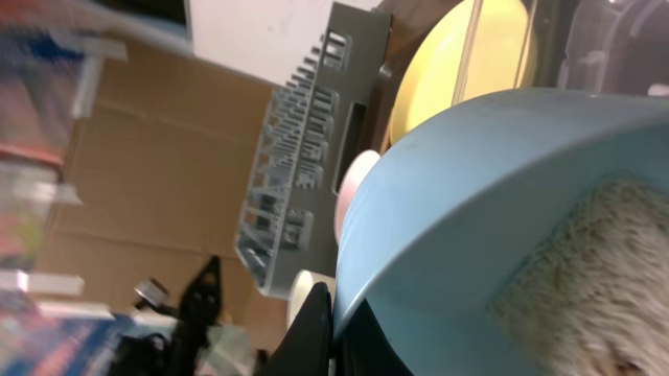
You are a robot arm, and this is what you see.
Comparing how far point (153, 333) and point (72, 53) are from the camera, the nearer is point (153, 333).
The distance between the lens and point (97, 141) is 99.2 cm.
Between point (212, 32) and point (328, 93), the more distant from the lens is point (212, 32).
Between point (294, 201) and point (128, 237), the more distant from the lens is point (128, 237).
